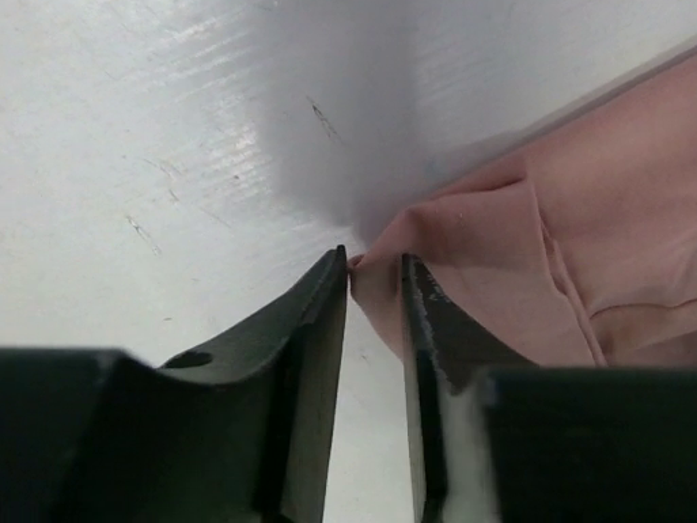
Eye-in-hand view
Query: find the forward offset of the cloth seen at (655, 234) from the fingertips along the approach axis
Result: 0.014 m more.
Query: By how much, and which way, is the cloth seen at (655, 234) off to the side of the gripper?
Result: Roughly 0.085 m right for the cloth seen at (655, 234).
